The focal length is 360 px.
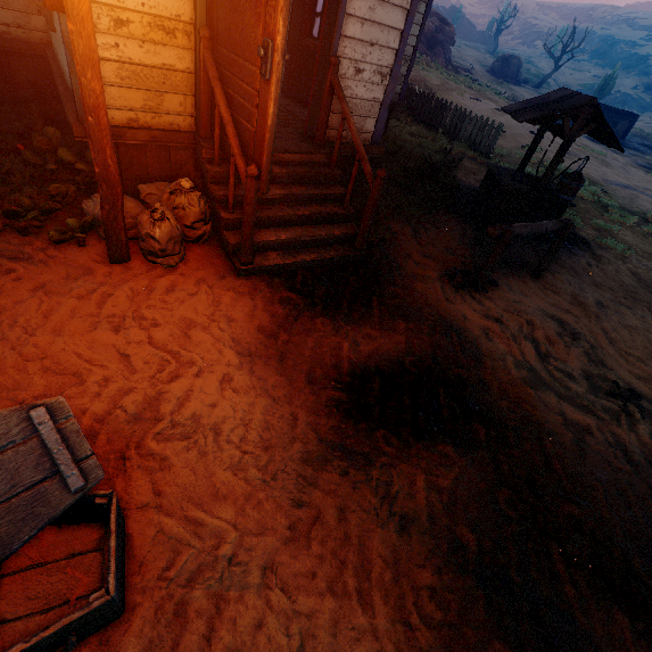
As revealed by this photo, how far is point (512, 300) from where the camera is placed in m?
5.09

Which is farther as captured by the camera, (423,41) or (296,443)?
(423,41)

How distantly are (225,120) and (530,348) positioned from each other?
416 cm

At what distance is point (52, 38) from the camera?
17.4 ft

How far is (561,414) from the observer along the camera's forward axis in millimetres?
3569

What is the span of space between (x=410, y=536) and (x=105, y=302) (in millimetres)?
3194

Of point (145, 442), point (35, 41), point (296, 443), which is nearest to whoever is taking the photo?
point (145, 442)

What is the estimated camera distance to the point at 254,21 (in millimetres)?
3041

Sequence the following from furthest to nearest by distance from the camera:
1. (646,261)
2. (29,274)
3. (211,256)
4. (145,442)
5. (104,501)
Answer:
(646,261), (211,256), (29,274), (145,442), (104,501)

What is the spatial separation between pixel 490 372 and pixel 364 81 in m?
4.30

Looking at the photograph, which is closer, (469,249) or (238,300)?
(238,300)

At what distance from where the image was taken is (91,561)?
6.23 feet

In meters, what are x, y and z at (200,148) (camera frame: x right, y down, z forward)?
(-1.50, -2.12, 4.36)

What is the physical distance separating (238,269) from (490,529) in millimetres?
3277

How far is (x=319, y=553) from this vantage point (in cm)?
217

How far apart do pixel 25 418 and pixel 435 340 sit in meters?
3.49

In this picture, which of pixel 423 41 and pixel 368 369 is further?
pixel 423 41

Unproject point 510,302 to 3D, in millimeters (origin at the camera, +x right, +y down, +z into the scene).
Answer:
(2557, -333, 5061)

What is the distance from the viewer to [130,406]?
8.47ft

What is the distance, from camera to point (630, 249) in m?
7.86

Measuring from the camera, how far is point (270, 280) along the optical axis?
13.7 ft

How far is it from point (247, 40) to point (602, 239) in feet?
26.2

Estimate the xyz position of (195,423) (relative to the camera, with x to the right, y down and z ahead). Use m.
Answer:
(-0.95, 0.71, 2.63)
